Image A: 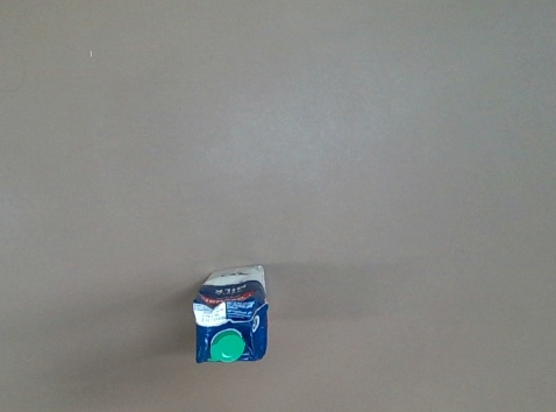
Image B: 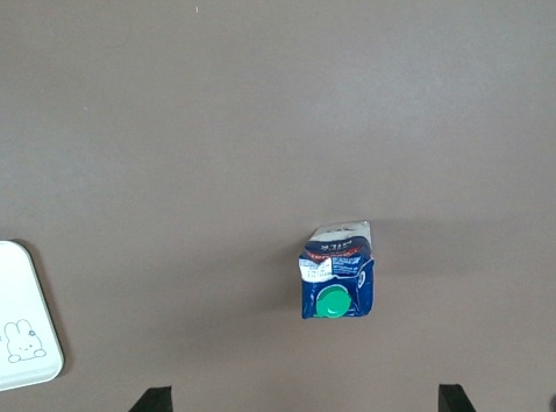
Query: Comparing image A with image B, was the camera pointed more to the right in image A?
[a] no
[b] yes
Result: b
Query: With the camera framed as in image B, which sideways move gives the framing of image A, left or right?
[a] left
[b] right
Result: b
